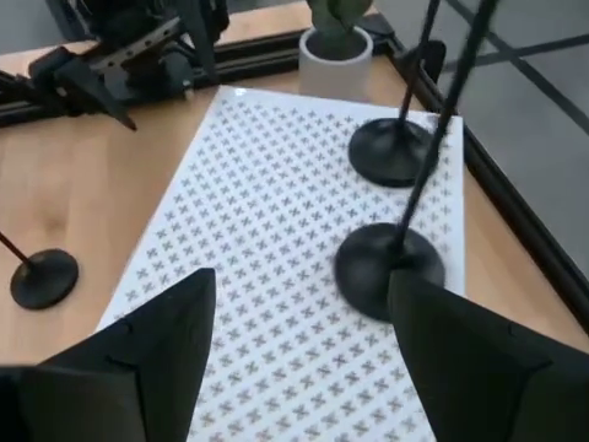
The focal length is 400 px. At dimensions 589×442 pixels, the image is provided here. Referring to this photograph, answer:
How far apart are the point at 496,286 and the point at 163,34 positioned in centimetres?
40.5

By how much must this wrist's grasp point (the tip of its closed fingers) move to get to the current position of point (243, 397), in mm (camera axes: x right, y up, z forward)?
(-32, -78, 107)

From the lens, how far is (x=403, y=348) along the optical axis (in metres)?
0.099

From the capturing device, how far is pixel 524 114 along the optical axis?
178.3 cm

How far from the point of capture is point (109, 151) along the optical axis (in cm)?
50.8

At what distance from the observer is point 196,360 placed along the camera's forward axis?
0.087 m

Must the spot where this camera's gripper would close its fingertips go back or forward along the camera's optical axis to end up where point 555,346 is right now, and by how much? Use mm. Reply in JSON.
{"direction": "back", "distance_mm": 42}

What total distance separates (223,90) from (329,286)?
21.4 centimetres

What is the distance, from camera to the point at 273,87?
0.579 m

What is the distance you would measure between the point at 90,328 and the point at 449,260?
32.8 centimetres

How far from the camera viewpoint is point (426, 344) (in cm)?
8.7

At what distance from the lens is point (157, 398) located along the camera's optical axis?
6.5cm

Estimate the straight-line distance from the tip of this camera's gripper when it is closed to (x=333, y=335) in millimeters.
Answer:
138

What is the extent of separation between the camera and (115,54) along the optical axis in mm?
349

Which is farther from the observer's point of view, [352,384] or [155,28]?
[155,28]

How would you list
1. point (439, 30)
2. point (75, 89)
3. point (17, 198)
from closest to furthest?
1. point (75, 89)
2. point (17, 198)
3. point (439, 30)

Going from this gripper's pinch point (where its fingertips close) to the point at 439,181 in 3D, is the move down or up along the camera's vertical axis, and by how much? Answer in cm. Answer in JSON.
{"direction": "up", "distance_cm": 4.8}

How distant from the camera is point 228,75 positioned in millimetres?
579

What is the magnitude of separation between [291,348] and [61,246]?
325 millimetres

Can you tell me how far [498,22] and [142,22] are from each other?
2385 mm

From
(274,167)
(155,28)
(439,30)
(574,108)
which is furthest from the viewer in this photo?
(439,30)

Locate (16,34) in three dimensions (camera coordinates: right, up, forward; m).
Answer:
(-1.537, 1.029, 2.087)

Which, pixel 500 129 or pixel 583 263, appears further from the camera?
pixel 500 129

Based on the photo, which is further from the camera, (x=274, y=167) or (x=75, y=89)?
(x=75, y=89)

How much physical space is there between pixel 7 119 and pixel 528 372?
660 mm

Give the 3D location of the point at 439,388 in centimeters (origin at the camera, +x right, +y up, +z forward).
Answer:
(2.9, -3.4, 8.3)

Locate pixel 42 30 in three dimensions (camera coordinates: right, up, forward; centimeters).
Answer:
(-140.2, 106.1, 210.8)
